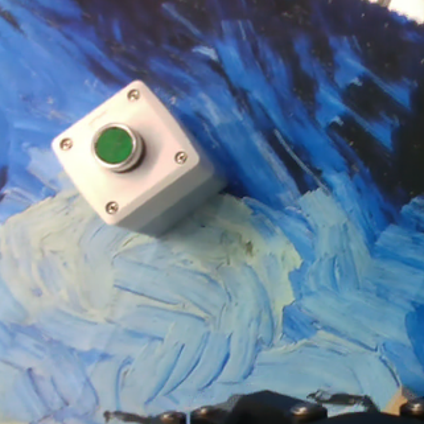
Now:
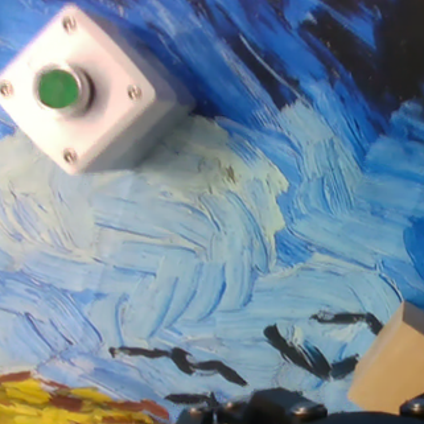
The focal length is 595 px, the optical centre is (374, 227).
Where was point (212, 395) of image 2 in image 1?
out of view
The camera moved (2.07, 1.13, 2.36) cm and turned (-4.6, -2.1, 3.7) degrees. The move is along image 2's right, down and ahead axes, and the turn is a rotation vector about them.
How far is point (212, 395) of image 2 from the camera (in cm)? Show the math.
Same point in image 1: out of view, so can't triangulate
Depth by eye ~ 42.3 cm
